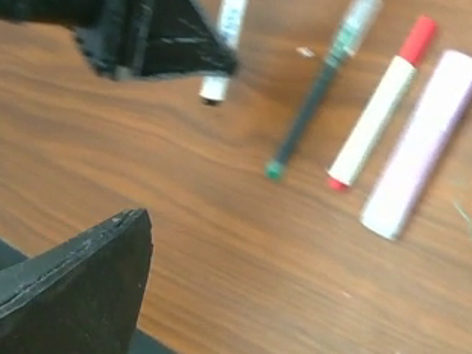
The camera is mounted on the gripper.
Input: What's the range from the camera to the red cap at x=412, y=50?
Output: approximately 37.6 cm
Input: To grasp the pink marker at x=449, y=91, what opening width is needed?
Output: approximately 2.4 cm
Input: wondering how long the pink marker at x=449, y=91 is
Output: approximately 11.7 cm
